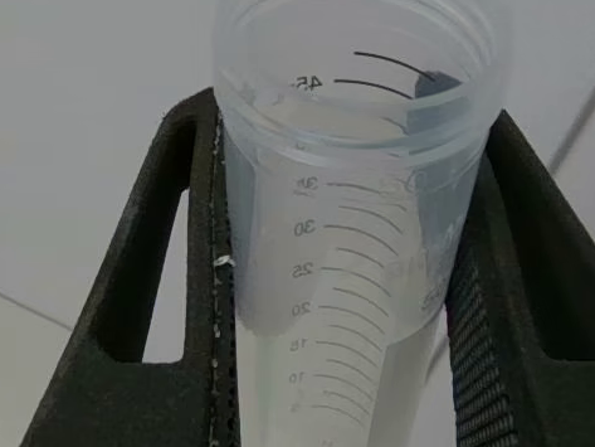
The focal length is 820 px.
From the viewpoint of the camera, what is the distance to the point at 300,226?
0.137m

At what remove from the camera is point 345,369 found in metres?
0.159

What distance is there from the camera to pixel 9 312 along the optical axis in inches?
20.36

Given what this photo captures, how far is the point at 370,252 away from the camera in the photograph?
139mm

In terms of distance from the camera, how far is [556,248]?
135 millimetres

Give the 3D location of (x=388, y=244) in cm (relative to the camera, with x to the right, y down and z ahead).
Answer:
(1.5, 0.3, 13.8)

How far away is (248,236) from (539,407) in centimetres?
5.8

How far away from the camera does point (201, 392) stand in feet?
0.359

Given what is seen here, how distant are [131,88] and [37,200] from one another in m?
0.108

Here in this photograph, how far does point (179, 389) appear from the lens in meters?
0.110

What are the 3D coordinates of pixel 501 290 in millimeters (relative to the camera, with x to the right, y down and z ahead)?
(30, 10, 126)

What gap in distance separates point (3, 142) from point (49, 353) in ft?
0.451

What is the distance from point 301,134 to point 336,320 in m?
0.039

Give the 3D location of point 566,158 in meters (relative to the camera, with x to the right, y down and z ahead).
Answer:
(0.113, -0.028, 0.349)

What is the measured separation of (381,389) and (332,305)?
27 millimetres

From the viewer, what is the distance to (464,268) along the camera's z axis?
0.477 feet

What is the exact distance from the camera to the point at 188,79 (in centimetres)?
38.3
